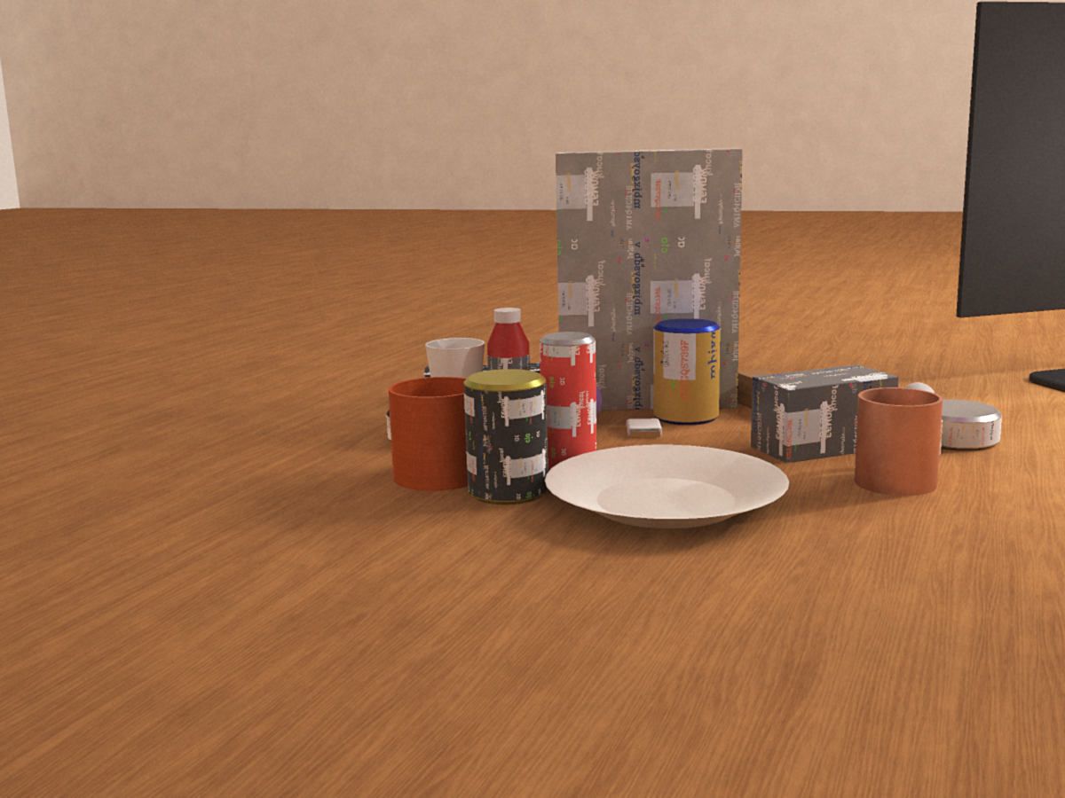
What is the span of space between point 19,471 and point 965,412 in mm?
966

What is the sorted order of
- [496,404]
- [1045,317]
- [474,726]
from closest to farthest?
1. [474,726]
2. [496,404]
3. [1045,317]

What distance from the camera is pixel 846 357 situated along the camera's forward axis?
1.576 meters

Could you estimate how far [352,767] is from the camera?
1.914 feet

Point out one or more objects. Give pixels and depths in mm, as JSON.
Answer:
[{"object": "mug", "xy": [429, 434], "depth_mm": 1020}, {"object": "box", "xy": [648, 258], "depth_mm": 1269}]

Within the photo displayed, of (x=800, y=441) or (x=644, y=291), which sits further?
(x=644, y=291)

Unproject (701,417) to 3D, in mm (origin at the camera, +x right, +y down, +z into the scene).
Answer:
(189, 20, 1234)

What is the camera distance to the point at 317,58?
4984 mm

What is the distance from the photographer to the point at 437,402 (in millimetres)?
1013

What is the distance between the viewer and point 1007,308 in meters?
1.276

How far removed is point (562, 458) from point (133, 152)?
5.048 m

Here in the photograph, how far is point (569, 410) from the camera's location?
1.043m

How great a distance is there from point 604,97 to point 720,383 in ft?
11.258

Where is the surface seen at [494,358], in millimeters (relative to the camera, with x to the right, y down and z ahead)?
(-43, -46, 1257)

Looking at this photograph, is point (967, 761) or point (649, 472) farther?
point (649, 472)

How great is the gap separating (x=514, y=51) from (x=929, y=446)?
12.971 ft

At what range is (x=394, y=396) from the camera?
103.0 cm

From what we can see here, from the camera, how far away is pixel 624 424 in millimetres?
1250
